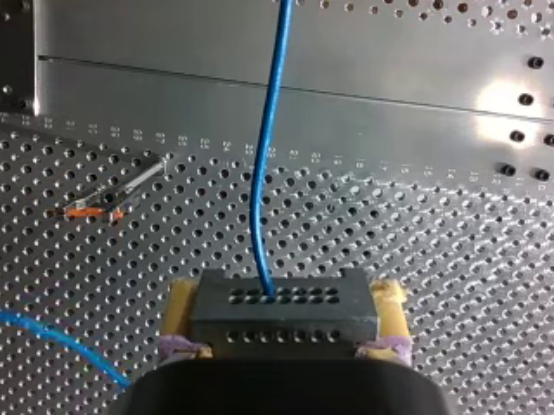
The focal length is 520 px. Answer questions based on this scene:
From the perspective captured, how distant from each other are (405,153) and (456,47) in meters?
0.09

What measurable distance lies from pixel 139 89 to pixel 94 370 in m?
0.29

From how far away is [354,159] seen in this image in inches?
18.18

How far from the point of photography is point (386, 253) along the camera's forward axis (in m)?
0.48

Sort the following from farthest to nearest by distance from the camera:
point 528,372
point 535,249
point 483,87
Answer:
point 528,372 → point 535,249 → point 483,87

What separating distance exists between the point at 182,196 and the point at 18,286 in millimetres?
191

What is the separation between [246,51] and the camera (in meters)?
0.44

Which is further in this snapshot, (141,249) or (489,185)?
(141,249)

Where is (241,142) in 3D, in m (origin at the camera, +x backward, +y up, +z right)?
(-0.464, 0.058, -0.031)

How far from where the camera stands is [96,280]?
50.5cm

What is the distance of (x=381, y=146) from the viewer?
457 millimetres

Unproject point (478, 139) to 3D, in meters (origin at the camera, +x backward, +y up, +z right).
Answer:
(-0.451, 0.059, 0.174)

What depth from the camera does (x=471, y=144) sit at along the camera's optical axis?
452mm

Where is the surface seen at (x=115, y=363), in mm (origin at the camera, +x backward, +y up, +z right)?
(-530, -160, -165)

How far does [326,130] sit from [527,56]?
0.568ft

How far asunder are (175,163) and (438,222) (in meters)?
0.24

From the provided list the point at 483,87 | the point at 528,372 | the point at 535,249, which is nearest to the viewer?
the point at 483,87

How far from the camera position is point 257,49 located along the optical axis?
441mm

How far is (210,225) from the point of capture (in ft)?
1.60

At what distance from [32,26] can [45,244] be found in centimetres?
19.5

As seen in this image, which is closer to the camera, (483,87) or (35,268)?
(483,87)

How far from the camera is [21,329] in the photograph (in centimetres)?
52.5
